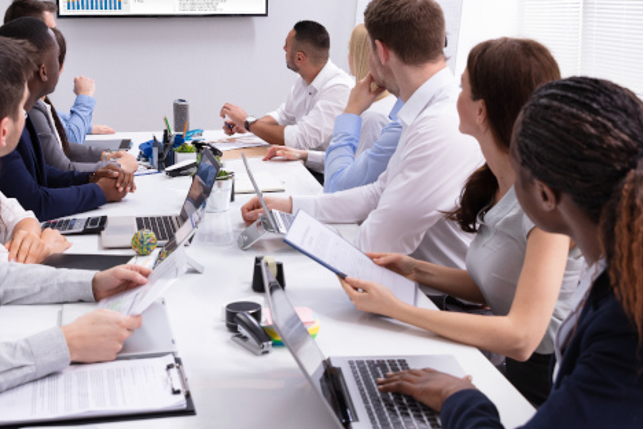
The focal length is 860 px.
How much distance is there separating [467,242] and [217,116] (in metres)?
4.03

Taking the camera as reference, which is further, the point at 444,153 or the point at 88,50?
the point at 88,50

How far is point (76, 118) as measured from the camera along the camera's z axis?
4.21m

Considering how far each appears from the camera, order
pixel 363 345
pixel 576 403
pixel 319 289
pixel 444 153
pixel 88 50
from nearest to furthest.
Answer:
pixel 576 403 → pixel 363 345 → pixel 319 289 → pixel 444 153 → pixel 88 50

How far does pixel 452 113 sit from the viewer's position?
2453mm

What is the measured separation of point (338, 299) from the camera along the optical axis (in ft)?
6.27

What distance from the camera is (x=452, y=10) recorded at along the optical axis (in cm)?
575

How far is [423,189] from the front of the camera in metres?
2.36

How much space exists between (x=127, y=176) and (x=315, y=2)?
11.7 ft

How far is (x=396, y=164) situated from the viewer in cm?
247

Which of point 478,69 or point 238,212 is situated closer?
point 478,69

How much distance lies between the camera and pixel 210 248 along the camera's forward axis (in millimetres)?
2319

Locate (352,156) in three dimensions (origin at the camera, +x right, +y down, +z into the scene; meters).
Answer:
(0.12, -0.22, 3.28)

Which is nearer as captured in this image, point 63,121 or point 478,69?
point 478,69

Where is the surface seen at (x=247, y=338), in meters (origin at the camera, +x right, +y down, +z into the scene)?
(-0.14, 0.24, 1.63)

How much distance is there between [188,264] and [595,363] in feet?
4.01

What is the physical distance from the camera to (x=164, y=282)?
5.23 ft

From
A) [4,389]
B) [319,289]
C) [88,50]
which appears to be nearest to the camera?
[4,389]

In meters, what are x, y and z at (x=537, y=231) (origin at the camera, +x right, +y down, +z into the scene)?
(0.40, 0.03, 1.65)

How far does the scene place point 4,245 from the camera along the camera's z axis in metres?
2.24

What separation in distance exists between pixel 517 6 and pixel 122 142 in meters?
3.41

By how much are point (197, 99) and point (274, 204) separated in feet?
11.5

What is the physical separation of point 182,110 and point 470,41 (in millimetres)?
2873
